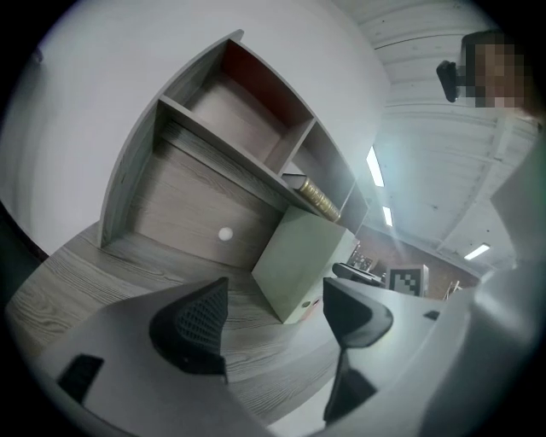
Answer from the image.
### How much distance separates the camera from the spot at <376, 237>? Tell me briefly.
3.672 m from the camera.

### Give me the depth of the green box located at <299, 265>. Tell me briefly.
It's 0.353 m away.

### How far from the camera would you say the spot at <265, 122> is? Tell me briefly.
Somewhere near 0.361 m.

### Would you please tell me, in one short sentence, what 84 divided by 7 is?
84 divided by 7 is 12.

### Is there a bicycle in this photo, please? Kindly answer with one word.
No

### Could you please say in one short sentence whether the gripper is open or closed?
The gripper is open.

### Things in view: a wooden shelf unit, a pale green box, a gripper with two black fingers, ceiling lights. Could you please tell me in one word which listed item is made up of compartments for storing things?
Shelf

